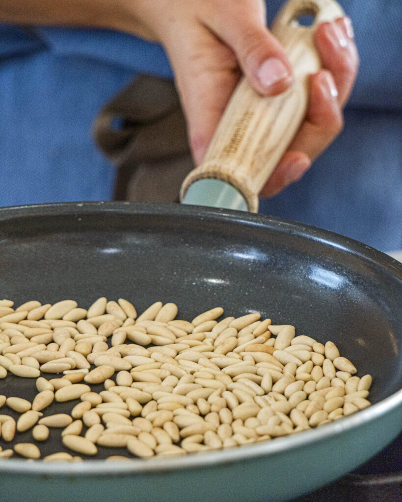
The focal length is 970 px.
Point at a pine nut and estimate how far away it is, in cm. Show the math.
Location: (71, 392)
Edges: (54, 397), (90, 387)
Size in pixels = √((90 − 54)² + (397 − 387)²) = 37 px
Real size ≈ 1.4 cm
Distance = focal length × real size / size in pixels = 970 × 1.4 / 37 = 36.7 cm
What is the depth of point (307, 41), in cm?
50.8
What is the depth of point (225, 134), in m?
0.468
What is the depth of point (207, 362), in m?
0.384
